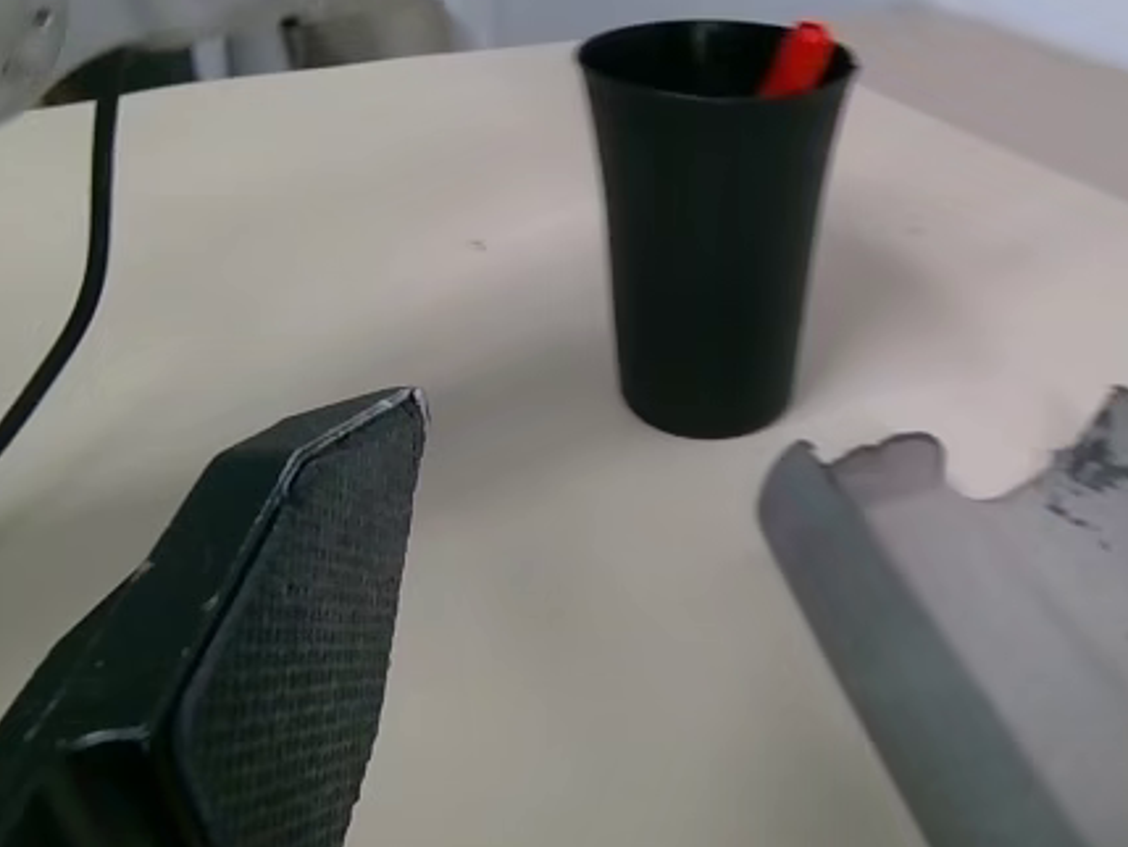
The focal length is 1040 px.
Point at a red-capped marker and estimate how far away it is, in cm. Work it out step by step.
Position in the image: (805, 53)
Opposite edges: (787, 94), (819, 25)
Size in pixels = √((819 - 787)² + (94 - 25)²) = 76 px
True size ≈ 1.8 cm
Distance = focal length × true size / size in pixels = 1040 × 1.8 / 76 = 24.6 cm
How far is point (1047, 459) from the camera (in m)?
0.309
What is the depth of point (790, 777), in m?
0.212
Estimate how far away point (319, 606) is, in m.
0.074
